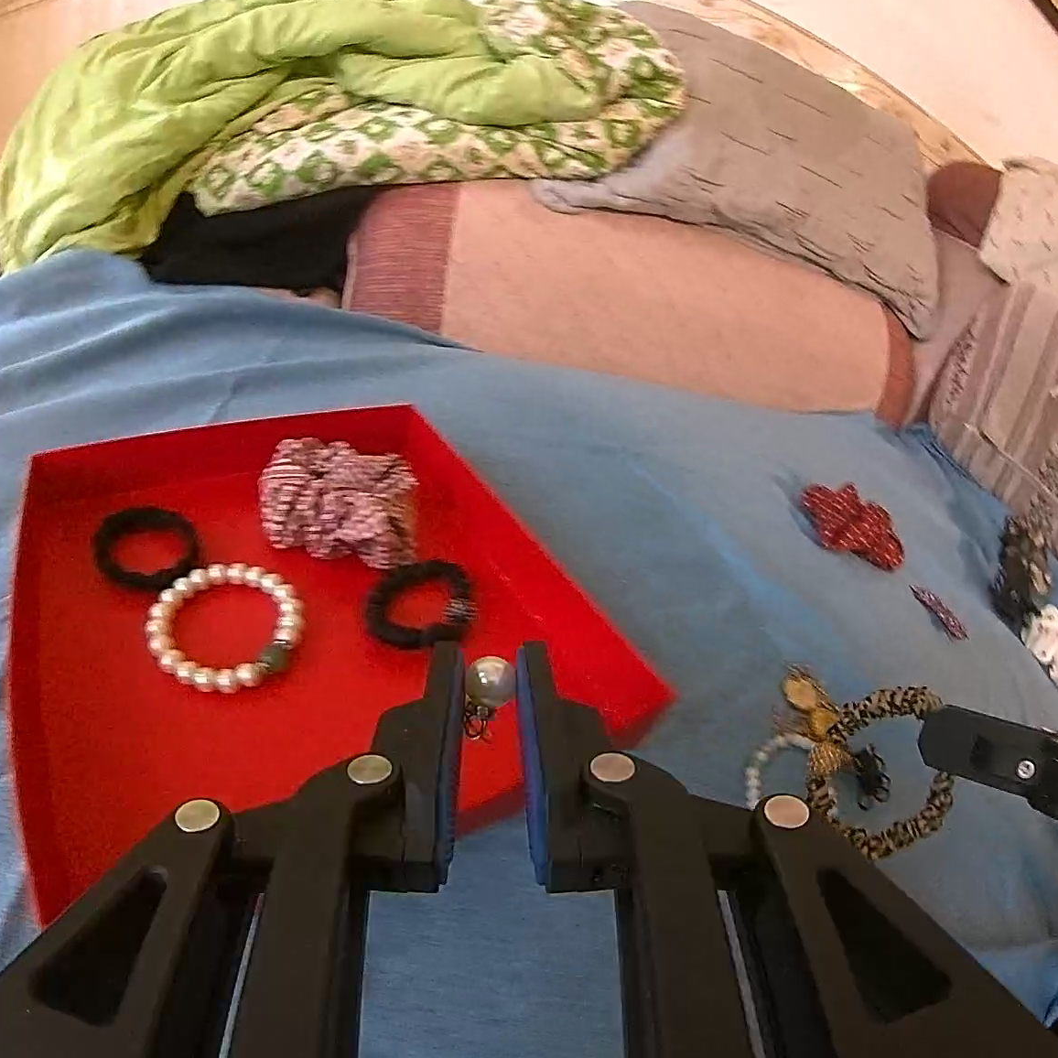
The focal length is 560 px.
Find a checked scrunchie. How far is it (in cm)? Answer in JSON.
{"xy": [340, 512], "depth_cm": 25.9}
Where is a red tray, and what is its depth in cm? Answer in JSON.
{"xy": [66, 726], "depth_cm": 15.9}
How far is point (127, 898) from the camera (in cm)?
4.8
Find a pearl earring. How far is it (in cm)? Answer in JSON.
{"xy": [491, 682], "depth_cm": 11.2}
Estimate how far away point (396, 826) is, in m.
0.072
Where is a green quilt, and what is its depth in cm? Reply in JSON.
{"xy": [276, 85], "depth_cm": 47.3}
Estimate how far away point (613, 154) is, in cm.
51.2
